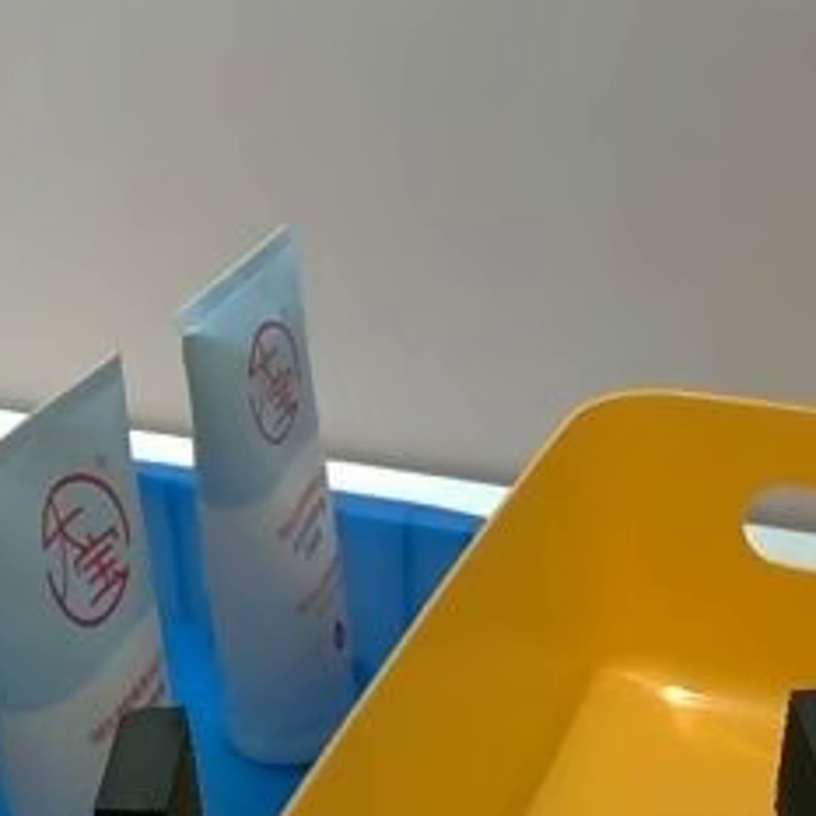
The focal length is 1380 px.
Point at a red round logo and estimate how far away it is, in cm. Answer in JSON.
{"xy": [85, 520], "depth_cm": 32.8}
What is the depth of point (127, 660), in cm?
35.0
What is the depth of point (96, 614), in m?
0.335
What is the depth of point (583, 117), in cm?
53.7
